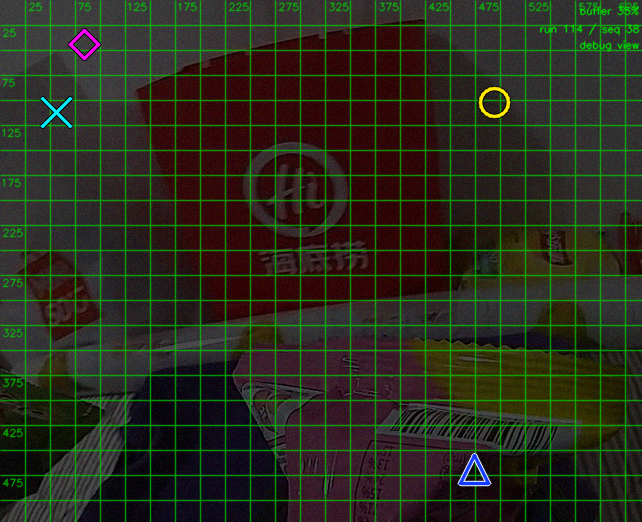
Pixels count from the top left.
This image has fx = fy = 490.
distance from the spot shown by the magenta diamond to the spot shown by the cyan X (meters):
0.130
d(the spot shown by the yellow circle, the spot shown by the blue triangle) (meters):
0.423
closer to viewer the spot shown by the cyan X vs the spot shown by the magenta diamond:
spot shown by the cyan X
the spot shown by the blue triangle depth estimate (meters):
0.082
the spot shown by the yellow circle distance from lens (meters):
0.433
